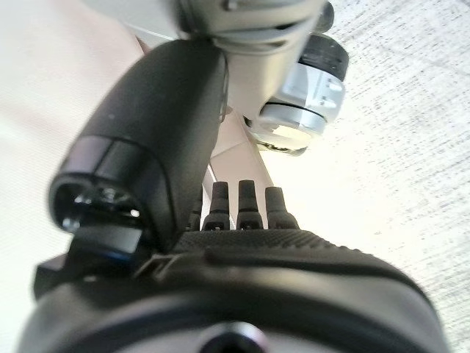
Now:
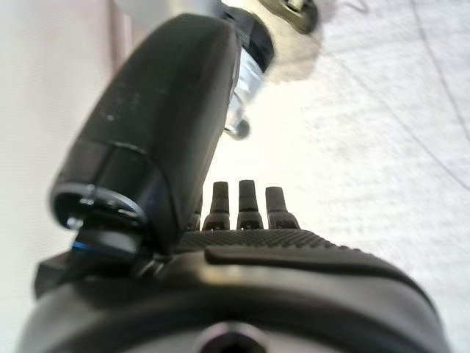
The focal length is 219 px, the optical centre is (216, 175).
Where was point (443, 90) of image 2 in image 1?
out of view
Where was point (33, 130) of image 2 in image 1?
hidden
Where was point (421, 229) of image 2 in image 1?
out of view
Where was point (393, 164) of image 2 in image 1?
out of view
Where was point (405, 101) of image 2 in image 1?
[461, 43]
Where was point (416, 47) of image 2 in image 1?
out of view
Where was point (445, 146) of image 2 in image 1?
out of view
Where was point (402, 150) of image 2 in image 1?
out of view
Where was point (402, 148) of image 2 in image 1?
out of view
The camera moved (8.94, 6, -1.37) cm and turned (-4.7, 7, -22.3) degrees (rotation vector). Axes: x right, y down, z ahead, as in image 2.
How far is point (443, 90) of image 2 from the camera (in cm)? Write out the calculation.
Same point in image 1: out of view, so can't triangulate
Depth by eye ≈ 46.5 cm
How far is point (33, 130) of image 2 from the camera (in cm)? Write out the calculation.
Same point in image 1: hidden, so can't triangulate
Depth by eye ≈ 28.9 cm
